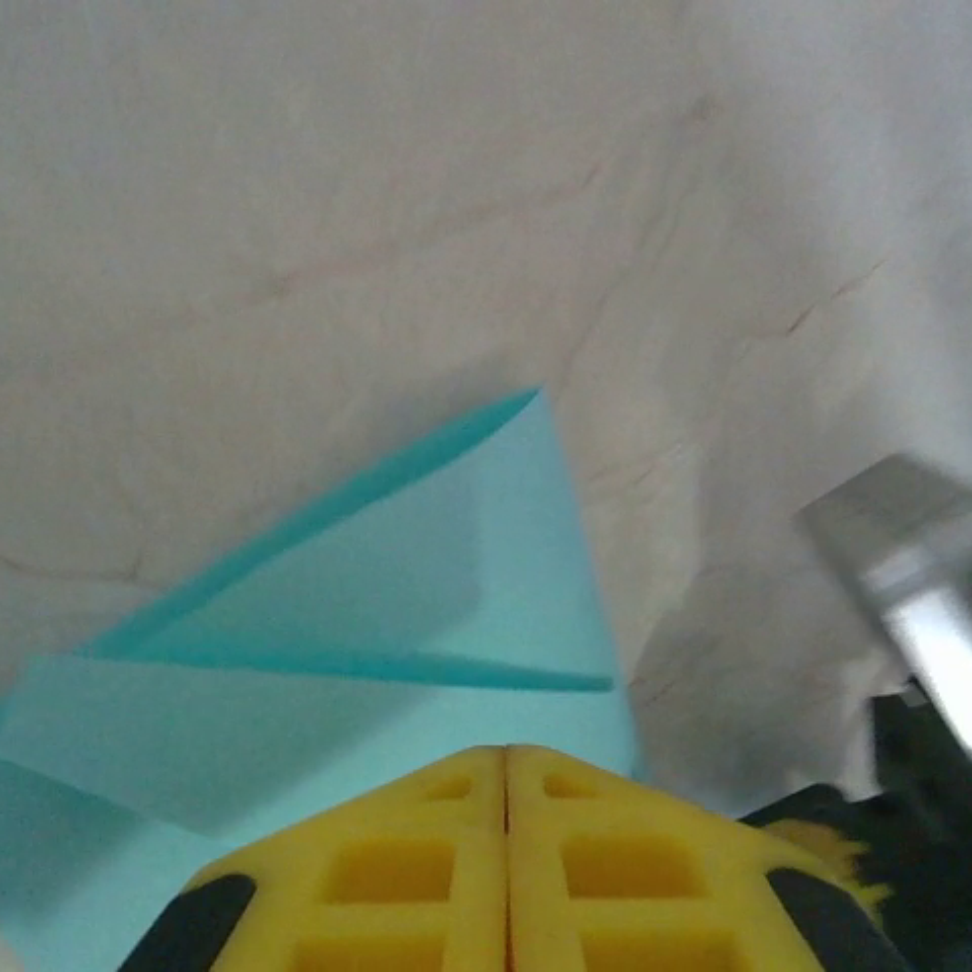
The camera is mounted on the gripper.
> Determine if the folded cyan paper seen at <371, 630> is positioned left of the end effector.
yep
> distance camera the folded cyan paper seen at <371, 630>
11.7 centimeters
